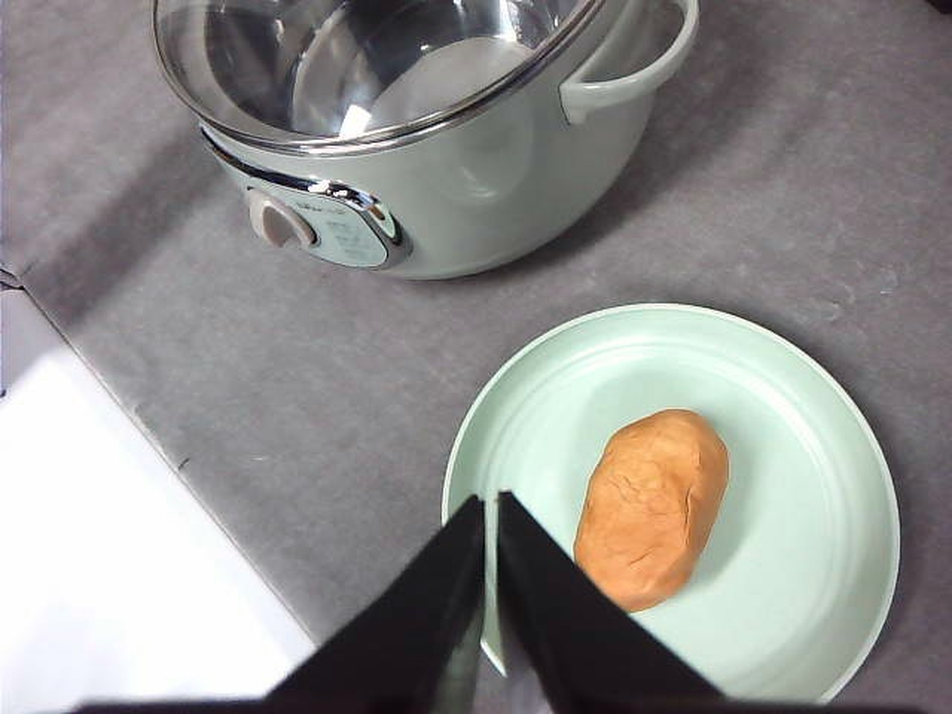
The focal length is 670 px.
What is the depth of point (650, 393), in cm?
34.4
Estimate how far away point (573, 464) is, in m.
0.34
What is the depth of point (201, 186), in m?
0.48
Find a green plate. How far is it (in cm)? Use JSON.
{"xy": [803, 400], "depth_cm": 31.6}
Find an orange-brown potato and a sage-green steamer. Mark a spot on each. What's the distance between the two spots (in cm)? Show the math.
Orange-brown potato: at (650, 505), depth ≈ 27.6 cm
Sage-green steamer: at (446, 162), depth ≈ 28.8 cm
Difference across the image ≈ 16.7 cm
Depth difference = 28.8 − 27.6 = 1.2 cm
Straight-line distance = √(difference across the image² + depth difference²) = √(16.7² + 1.2²) = 16.7 cm
